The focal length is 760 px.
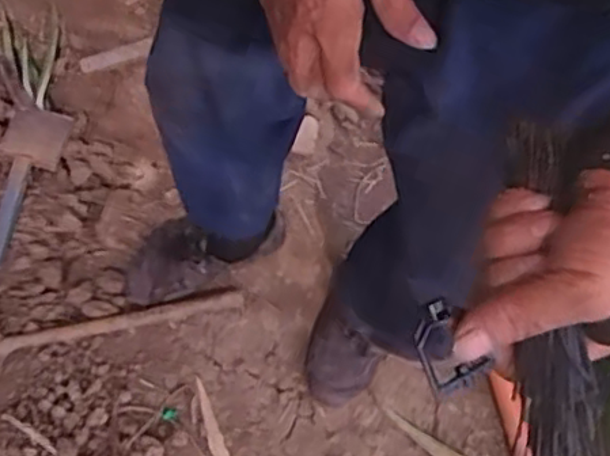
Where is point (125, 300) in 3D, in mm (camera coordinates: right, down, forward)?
(-271, 110, 1143)

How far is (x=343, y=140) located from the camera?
1.308 meters

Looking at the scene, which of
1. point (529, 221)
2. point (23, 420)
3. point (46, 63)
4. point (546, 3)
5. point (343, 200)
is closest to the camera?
point (529, 221)

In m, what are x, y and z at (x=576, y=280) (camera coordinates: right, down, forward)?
(0.108, 0.021, 0.314)

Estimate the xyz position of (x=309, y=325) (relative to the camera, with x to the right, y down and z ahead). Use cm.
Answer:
(0.5, 14.9, 118.5)

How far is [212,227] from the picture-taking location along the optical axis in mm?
1044

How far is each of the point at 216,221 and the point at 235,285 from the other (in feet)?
0.592

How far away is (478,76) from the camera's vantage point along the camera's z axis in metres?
0.498

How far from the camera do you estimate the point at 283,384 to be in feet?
3.790

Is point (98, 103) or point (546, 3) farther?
point (98, 103)

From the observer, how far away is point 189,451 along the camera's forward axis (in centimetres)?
109.8

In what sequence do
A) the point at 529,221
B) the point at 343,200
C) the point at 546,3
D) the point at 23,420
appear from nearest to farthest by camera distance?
1. the point at 529,221
2. the point at 546,3
3. the point at 23,420
4. the point at 343,200

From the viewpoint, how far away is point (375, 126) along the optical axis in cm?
126.2

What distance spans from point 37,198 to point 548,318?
3.315 ft

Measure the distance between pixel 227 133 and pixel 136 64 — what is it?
0.621 m

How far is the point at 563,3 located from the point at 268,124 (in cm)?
32.5

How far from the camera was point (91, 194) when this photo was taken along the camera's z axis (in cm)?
119.9

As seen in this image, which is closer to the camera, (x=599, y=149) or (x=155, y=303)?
(x=599, y=149)

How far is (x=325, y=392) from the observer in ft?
3.680

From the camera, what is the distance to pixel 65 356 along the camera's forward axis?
3.650 feet

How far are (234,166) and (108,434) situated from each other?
54.6cm

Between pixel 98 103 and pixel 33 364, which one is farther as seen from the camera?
pixel 98 103

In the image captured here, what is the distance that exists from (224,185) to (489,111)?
13.67 inches
